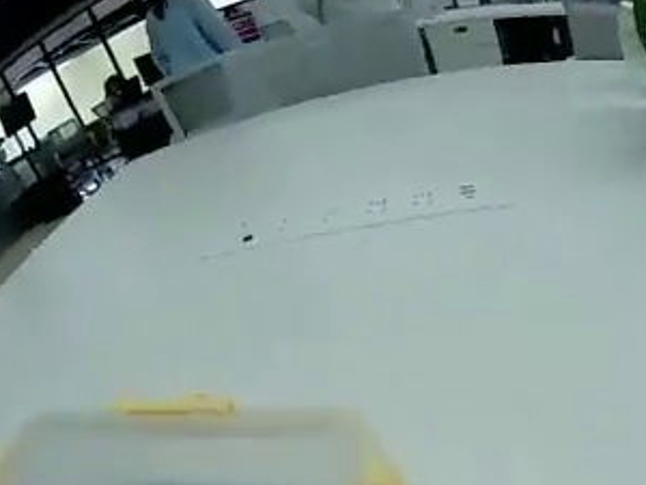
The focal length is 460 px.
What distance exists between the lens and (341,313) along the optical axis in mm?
300

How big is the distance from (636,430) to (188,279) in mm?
372

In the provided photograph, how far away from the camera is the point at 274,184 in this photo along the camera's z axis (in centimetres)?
55.6

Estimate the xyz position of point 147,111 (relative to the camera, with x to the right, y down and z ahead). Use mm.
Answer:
(-1548, -1272, 3851)

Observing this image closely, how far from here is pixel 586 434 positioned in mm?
172

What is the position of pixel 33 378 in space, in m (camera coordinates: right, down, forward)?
(-0.266, 0.116, 0.341)

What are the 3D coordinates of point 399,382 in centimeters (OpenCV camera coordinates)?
(4.2, 7.4, 23.4)

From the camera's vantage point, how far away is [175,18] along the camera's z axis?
2.027m

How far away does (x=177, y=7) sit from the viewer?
2013 mm

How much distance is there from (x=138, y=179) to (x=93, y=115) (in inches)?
179.77

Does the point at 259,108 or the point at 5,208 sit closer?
the point at 259,108

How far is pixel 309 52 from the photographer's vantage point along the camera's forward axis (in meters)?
0.949

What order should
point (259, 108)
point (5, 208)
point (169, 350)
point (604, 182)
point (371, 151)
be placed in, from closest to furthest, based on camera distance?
point (169, 350) < point (604, 182) < point (371, 151) < point (259, 108) < point (5, 208)

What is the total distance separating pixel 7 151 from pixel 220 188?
16.965ft

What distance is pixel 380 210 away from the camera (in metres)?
0.414

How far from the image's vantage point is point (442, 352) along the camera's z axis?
0.802ft

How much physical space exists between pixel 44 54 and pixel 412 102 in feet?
17.541

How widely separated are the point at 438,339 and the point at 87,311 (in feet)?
1.153

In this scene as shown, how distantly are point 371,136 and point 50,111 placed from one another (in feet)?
17.814

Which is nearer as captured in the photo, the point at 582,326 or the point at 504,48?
the point at 582,326

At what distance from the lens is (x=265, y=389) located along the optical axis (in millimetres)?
255

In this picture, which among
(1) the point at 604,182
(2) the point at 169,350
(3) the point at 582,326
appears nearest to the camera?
(3) the point at 582,326
